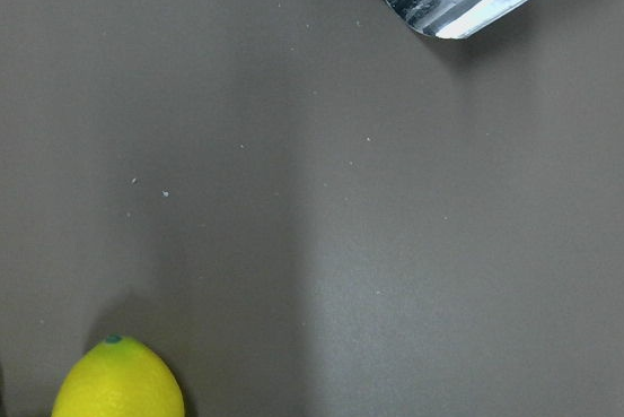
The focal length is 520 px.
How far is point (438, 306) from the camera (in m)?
0.30
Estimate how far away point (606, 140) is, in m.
0.29
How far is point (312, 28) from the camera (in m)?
0.29
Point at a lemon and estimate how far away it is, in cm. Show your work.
Position in the image: (120, 383)
Edges: (66, 378), (174, 378)
Apparent size = 174 - 66 = 108 px
Physical size ~ 5.4 cm
Depth = focal length * physical size / apparent size = 520 * 5.4 / 108 = 26.0 cm
